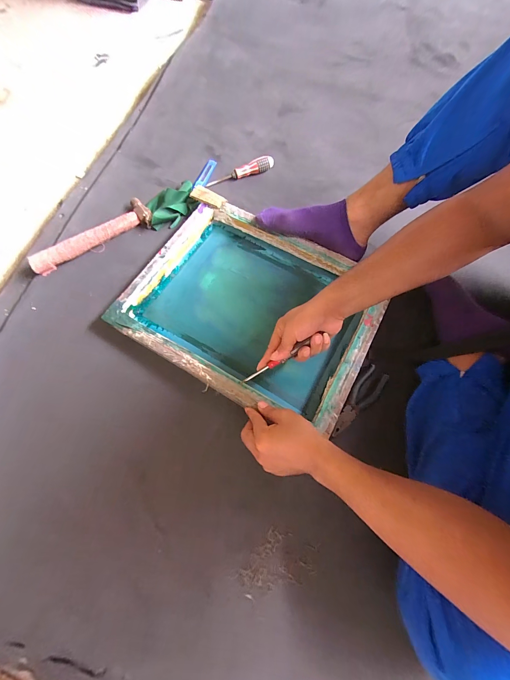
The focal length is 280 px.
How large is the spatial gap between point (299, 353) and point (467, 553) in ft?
0.957

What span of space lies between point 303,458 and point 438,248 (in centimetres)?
33.7

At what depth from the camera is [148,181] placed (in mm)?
677

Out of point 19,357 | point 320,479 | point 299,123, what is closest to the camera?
point 320,479

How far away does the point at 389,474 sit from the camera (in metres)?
0.365

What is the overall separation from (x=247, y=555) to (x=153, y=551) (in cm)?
13.8

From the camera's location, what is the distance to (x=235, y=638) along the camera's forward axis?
1.336 ft

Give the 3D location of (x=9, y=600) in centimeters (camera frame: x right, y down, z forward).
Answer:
(-32.5, 34.0, 41.9)

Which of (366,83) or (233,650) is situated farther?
(366,83)

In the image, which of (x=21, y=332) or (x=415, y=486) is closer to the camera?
(x=415, y=486)

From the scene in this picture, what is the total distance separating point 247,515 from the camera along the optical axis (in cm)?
46.2

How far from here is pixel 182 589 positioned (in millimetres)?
427

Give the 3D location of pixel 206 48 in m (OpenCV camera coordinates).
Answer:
(-0.143, -0.879, 0.761)

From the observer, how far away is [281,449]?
0.411 meters

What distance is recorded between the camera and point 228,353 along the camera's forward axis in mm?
550

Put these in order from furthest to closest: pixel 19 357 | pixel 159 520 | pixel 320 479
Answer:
pixel 19 357, pixel 159 520, pixel 320 479

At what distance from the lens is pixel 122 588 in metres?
0.426

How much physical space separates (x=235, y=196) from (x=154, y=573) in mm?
733

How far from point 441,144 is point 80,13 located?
4.537ft

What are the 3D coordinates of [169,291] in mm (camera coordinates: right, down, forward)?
(-178, -110, 585)

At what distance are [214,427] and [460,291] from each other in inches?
20.57

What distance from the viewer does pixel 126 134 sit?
0.714m

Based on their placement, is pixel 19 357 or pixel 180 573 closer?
pixel 180 573
